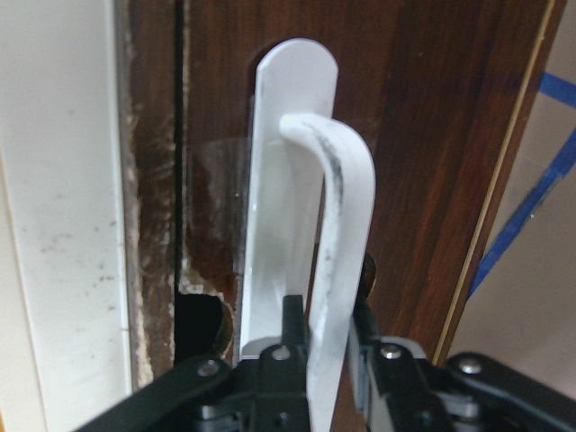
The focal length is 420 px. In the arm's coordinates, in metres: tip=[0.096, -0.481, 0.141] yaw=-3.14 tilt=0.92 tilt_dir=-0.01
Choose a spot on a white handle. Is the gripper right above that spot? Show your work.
White handle: at (337, 226)
Where the gripper would land: (516, 250)
Error right in the picture: about 0.030 m (measured parallel to the ground, though from here the point appears left of the landing spot)
Error up in the picture: about 0.043 m
Picture right, in the arm's axes = (cos(yaw), sin(yaw)) = (cos(-3.14), sin(-3.14)) = (-1.000, -0.002)
Picture up, in the arm's axes = (-sin(yaw), cos(yaw)) = (0.002, -1.000)
Move = error right * picture right + error up * picture up = 0.030 * (-1.000, -0.002) + 0.043 * (0.002, -1.000) = (-0.030, -0.043) m
Goal = tip + move = (0.096, -0.481) + (-0.030, -0.043) = (0.066, -0.524) m
Length of the move = sqrt((-0.030)^2 + (-0.043)^2) = 0.052 m
Lined up (within 0.02 m)? 0.052 >= 0.02, so no
